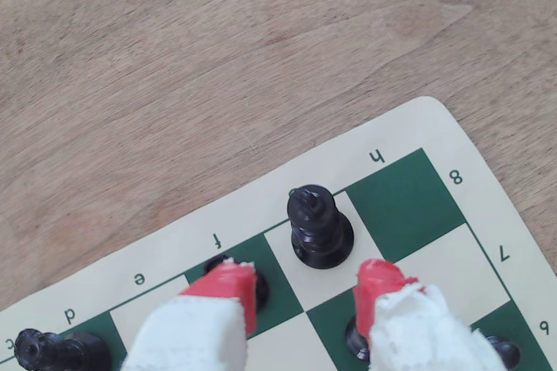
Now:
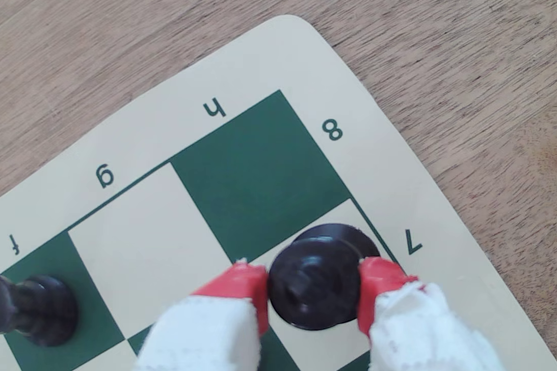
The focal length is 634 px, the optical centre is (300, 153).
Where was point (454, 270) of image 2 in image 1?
[529, 274]
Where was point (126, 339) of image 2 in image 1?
[305, 311]
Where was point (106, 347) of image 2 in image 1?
[287, 318]
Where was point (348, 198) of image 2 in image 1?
[464, 222]
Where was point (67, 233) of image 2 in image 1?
[263, 235]
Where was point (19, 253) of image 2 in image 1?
[221, 247]
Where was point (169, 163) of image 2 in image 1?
[344, 191]
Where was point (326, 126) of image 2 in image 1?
[452, 174]
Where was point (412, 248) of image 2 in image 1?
[503, 258]
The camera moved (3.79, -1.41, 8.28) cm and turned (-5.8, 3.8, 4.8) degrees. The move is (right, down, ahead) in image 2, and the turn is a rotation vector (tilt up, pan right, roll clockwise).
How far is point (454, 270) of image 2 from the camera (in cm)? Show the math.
In image 1: (529, 274)
Lens distortion: too large to triangulate
Estimated depth: about 16.3 cm
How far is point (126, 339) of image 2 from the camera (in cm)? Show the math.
In image 1: (305, 311)
Lens distortion: too large to triangulate
Estimated depth: about 16.3 cm
